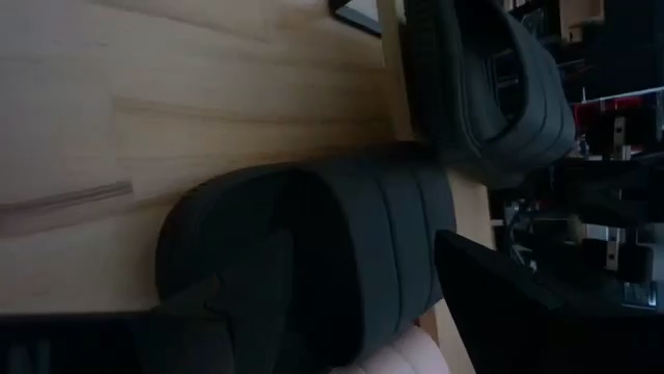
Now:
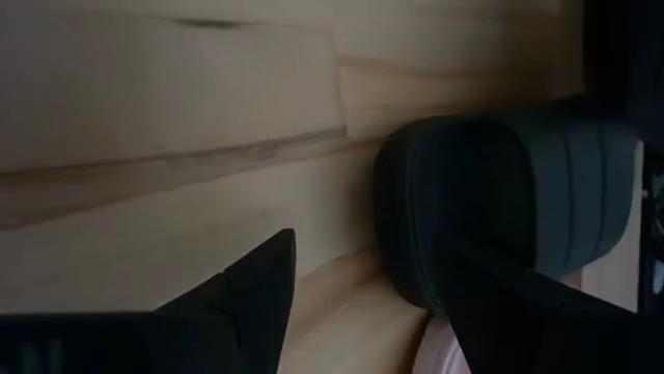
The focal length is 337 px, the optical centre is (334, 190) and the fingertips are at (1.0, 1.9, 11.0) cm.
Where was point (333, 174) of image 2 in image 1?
[114, 237]
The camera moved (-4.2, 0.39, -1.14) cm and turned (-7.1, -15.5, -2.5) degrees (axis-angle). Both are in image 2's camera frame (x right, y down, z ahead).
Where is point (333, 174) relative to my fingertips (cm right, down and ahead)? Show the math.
Same point in image 1: (114, 237)
Lens distortion: small
Corrected for the turn = (114, 237) rotated by (7.1, 15.5, 2.5) degrees = (227, 185)
Parallax in x = 227 - 333 = -106 px
Pixels from centre = 227 - 334 = -107 px
Depth = (focal length * move right - pixels from centre * move ahead) / parallax = (337 * (-4.2) - (-107) * (-1.14)) / (-106) = (-1415.4 - 121.98) / (-106) = -1537.38 / (-106) = 14.5 cm
Right of the camera = (x - centre x) * depth / focal length = (333 - 334) * 14.5 / 337 = 0.0 cm
Down from the camera = (y - centre y) * depth / focal length = (174 - 190) * 14.5 / 337 = -0.7 cm
From the fingertips = (right, down, depth) - fingertips = (0.0, -0.7, 14.5) - (1.0, 1.9, 11.0) = (-1.0, -2.6, 3.5) cm
Between the fingers? no
